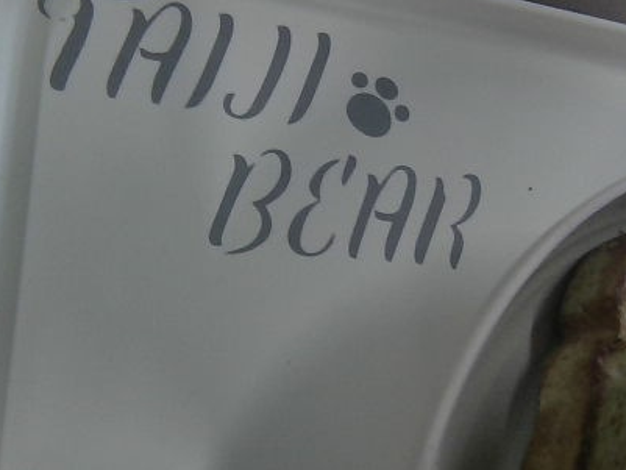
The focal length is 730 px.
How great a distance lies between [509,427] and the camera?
18.1 cm

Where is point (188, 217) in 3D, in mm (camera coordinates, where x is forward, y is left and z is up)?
(201, 34, 5)

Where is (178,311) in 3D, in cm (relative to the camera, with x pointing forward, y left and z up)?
(19.8, 3.6, -2.1)

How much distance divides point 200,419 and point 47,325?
47 millimetres

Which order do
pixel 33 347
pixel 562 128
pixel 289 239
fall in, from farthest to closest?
pixel 562 128 → pixel 289 239 → pixel 33 347

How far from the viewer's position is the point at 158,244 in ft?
0.649

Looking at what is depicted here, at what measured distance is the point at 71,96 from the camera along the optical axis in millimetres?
194

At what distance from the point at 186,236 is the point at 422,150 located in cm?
7.7

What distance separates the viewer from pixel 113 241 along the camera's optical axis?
19.4 centimetres

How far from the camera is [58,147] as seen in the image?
19.2cm

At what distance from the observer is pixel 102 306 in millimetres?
192

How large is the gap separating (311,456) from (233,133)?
0.094m

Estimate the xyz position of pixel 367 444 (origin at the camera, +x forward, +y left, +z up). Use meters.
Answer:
(0.210, -0.016, -0.060)

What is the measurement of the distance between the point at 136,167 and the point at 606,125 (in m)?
0.157

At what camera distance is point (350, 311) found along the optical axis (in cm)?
21.2

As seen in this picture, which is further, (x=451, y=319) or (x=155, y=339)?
(x=451, y=319)

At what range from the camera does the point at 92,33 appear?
196mm

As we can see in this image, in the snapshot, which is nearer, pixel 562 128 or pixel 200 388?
pixel 200 388

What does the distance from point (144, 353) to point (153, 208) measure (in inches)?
1.52

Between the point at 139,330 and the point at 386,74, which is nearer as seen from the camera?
the point at 139,330

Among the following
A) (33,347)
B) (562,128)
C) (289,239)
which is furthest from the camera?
(562,128)

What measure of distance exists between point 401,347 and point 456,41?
99mm

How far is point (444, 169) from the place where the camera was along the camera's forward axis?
0.225 meters
